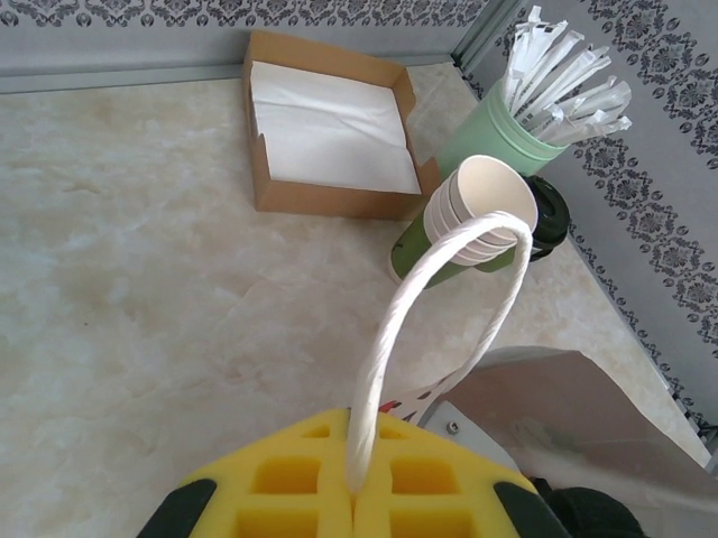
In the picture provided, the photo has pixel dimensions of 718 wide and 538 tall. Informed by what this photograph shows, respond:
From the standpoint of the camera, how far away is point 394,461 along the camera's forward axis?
0.071 metres

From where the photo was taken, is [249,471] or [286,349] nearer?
[249,471]

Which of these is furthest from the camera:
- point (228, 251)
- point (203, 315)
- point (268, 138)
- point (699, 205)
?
point (699, 205)

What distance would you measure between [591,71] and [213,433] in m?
0.530

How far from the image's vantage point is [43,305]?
34.9cm

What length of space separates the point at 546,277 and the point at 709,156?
25.6 cm

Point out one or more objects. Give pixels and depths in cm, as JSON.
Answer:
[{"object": "takeout coffee", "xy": [413, 244], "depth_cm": 44.5}]

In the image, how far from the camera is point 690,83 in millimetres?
564

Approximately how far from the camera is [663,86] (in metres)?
0.588

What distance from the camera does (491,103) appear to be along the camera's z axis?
47.3cm

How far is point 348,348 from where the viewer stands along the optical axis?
44.4 centimetres

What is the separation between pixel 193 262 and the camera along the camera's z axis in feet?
1.360

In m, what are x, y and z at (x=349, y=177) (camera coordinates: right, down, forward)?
(-0.002, -0.109, 0.508)

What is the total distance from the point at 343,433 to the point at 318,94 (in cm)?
52.7

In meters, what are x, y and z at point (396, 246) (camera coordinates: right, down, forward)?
(0.050, -0.030, 0.489)

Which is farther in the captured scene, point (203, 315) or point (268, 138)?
point (268, 138)

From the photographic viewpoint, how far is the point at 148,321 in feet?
1.237

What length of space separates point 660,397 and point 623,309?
159 millimetres
